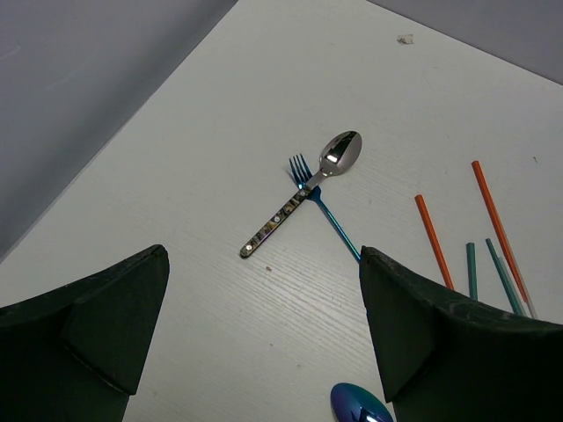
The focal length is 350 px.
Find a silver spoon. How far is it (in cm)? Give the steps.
Location: (340, 153)
Edges: (240, 254), (359, 135)
Size in pixels = sqrt((359 - 240)^2 + (254 - 135)^2) = 168 px
Actual size ≈ 20.9 cm
Depth = focal length * actual size / size in pixels = 350 * 20.9 / 168 = 43.5 cm
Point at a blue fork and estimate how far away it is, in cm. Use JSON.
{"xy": [300, 169], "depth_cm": 43.3}
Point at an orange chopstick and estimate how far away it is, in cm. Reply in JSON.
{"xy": [419, 198], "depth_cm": 43.3}
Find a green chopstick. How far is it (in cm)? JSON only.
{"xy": [501, 272], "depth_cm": 40.7}
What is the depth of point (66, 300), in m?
0.085
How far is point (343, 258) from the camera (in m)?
0.398
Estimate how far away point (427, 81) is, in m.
0.521
